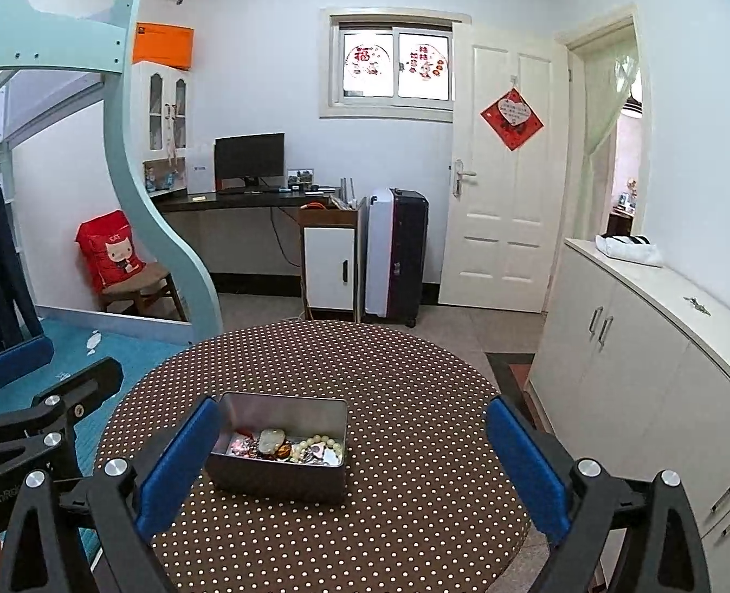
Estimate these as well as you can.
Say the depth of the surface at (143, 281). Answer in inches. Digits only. 61.5
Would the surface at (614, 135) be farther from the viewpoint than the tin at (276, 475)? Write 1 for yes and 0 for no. 1
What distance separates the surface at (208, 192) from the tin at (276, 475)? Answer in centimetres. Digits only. 237.0
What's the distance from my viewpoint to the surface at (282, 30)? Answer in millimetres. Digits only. 1725
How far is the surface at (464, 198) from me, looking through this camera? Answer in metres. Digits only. 2.059
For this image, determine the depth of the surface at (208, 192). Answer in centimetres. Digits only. 217.5
